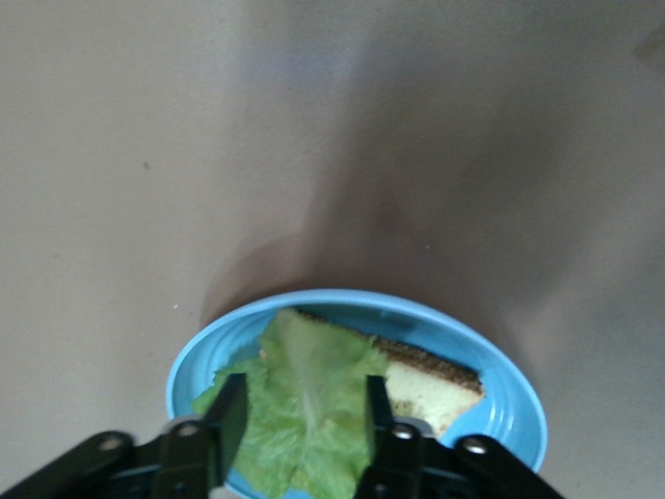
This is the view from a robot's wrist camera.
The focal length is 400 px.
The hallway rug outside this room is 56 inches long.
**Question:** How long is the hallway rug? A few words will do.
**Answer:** 56 inches

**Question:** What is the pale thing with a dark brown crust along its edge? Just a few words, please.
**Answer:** A piece of bread

**Question:** The blue plate located at x=499, y=401 closer than pixel x=583, y=90?
**Answer:** no

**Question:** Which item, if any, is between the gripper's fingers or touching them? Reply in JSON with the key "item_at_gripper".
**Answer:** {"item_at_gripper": "lettuce leaf"}

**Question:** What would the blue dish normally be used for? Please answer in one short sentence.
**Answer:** It is normally used for holding or serving food.

